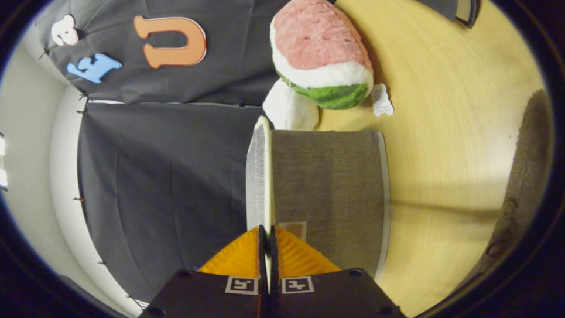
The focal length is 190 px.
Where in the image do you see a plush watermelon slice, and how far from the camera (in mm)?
(319, 50), 201 mm

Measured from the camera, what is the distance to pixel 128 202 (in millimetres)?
884

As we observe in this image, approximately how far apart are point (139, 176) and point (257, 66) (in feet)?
3.259

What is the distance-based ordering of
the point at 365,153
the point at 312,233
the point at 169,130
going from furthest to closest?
the point at 169,130, the point at 365,153, the point at 312,233

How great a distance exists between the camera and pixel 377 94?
254mm

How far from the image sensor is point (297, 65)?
234 mm

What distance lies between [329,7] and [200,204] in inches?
43.97

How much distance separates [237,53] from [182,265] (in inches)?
56.87

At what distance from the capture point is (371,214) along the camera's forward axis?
0.213m

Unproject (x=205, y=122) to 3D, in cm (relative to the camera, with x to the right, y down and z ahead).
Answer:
(-42.2, -22.3, 96.1)

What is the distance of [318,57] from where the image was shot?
0.205 m

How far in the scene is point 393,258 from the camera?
7.64 inches

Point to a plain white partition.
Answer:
(28, 120)

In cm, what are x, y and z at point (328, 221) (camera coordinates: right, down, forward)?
(5.1, 8.0, 19.4)

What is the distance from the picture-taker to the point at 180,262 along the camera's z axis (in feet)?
3.077

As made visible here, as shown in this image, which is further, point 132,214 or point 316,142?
point 132,214

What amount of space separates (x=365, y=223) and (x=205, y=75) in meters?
0.860

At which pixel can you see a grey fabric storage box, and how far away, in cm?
[327,191], 19.9 cm

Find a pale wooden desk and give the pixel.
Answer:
(438, 120)

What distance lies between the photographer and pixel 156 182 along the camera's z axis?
93.0 cm

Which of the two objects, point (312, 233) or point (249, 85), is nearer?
point (312, 233)
